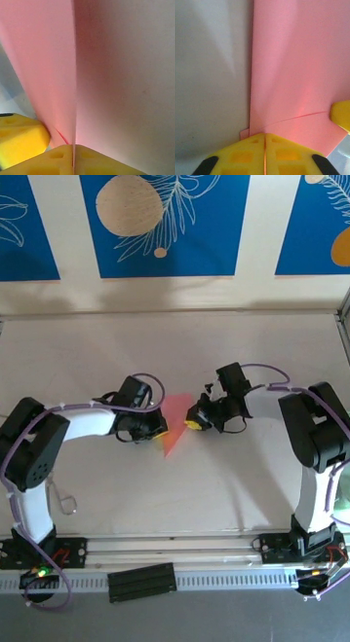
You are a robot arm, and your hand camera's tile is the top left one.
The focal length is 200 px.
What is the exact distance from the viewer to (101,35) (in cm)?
6.7

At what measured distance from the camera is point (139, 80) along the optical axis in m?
0.067

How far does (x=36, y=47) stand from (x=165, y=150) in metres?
0.073

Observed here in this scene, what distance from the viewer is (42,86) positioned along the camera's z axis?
0.118 metres

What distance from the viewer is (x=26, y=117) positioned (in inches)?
6.14

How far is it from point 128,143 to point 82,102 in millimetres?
27

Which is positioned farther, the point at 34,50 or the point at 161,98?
the point at 34,50

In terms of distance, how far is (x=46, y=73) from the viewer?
0.106 m

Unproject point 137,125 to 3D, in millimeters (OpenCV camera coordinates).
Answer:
(18, 14, 77)

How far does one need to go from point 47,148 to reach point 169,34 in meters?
0.132

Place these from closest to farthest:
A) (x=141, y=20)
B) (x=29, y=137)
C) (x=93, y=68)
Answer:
1. (x=141, y=20)
2. (x=93, y=68)
3. (x=29, y=137)

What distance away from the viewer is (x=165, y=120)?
0.218ft

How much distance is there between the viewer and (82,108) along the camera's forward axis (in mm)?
98

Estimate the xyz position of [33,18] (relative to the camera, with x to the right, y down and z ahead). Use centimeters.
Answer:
(-2.5, -3.2, 9.1)

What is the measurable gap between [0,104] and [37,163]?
7.86 inches

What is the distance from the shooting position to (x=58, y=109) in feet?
0.376

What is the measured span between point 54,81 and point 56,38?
0.026m

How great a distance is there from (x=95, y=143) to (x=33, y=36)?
0.203 ft

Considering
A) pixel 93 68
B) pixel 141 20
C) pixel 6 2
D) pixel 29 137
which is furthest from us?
pixel 29 137

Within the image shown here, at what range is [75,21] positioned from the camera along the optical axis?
0.072 m

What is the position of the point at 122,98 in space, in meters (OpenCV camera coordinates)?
(0.013, 0.004, 0.076)

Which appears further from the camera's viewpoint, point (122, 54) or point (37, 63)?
point (37, 63)

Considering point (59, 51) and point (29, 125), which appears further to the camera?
point (29, 125)
